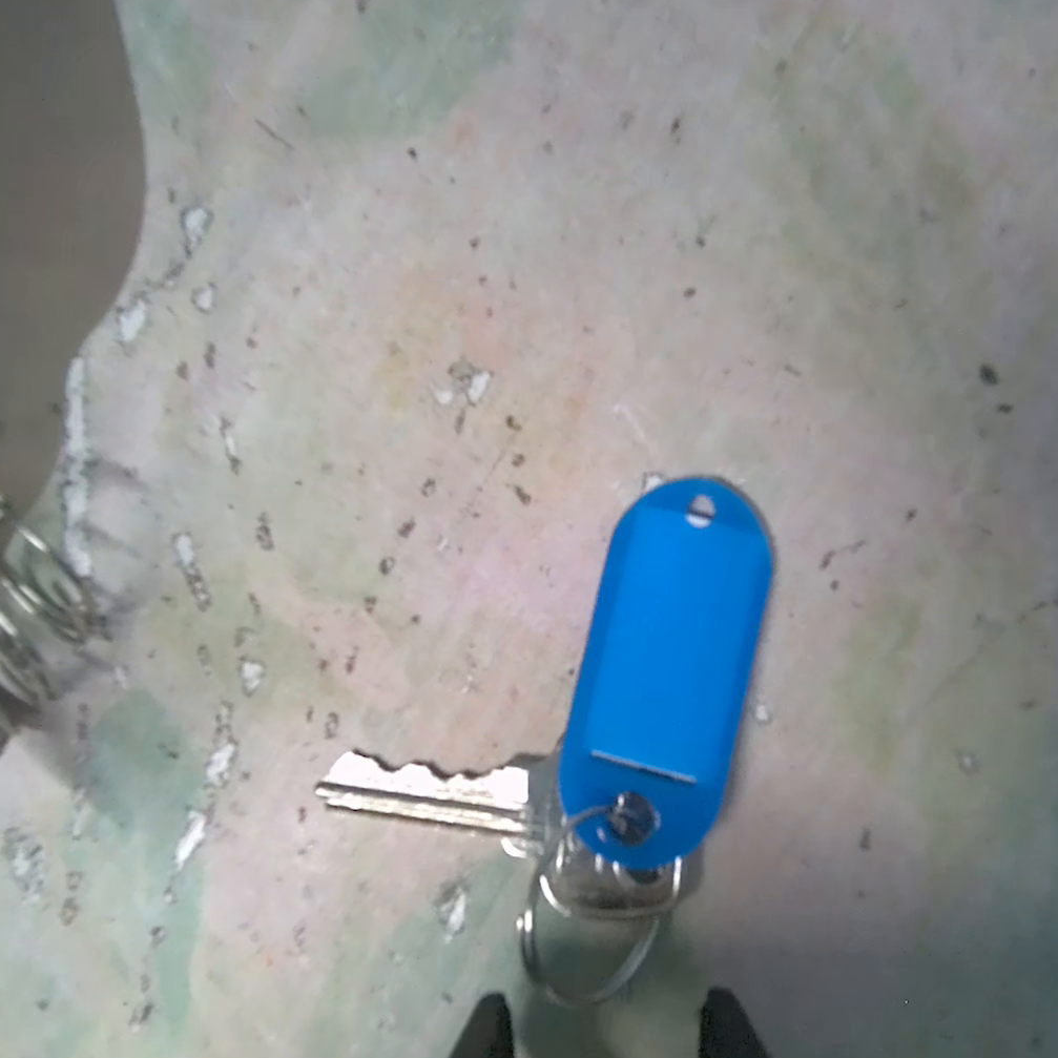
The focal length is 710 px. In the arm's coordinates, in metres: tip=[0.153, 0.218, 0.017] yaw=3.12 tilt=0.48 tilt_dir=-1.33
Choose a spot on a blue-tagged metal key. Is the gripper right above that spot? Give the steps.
Blue-tagged metal key: at (612, 807)
Going straight down, the gripper lands at: (595, 1007)
Offset right in the picture ≈ 0.003 m
Offset up in the picture ≈ 0.027 m
Picture right, in the arm's axes = (cos(yaw), sin(yaw)) = (cos(3.12), sin(3.12)) = (-1.000, 0.022)
Picture up, in the arm's axes = (-sin(yaw), cos(yaw)) = (-0.022, -1.000)
Move = offset right × picture right + offset up × picture up = 0.003 × (-1.000, 0.022) + 0.027 × (-0.022, -1.000) = (-0.004, -0.027) m
Target = tip + move = (0.153, 0.218) + (-0.004, -0.027) = (0.149, 0.191) m
Length of the move = √((-0.004)² + (-0.027)²) = 0.027 m
Lined up (within 0.02 m)? 0.027 ≥ 0.02, so no
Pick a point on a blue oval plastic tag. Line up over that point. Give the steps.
Blue oval plastic tag: at (667, 666)
Going straight down, the gripper lands at: (595, 1007)
Offset right in the picture ≈ 0.011 m
Offset up in the picture ≈ 0.045 m
Picture right, in the arm's axes = (cos(yaw), sin(yaw)) = (cos(3.12), sin(3.12)) = (-1.000, 0.022)
Picture up, in the arm's axes = (-sin(yaw), cos(yaw)) = (-0.022, -1.000)
Move = offset right × picture right + offset up × picture up = 0.011 × (-1.000, 0.022) + 0.045 × (-0.022, -1.000) = (-0.012, -0.045) m
Target = tip + move = (0.153, 0.218) + (-0.012, -0.045) = (0.141, 0.173) m
Length of the move = √((-0.012)² + (-0.045)²) = 0.047 m
Lined up before the move (within 0.02 m)? 0.047 ≥ 0.02, so no
